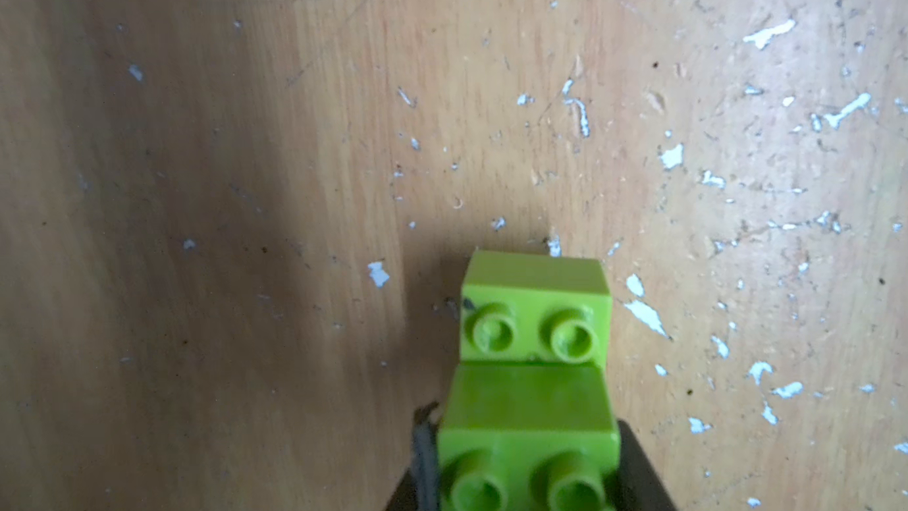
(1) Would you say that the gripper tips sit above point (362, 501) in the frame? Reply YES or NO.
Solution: YES.
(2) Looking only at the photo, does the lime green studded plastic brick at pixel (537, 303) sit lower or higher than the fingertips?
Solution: Higher.
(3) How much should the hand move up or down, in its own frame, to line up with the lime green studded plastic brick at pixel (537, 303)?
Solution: Up: 0.030 m.
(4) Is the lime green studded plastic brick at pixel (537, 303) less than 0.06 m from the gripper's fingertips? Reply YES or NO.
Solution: YES.
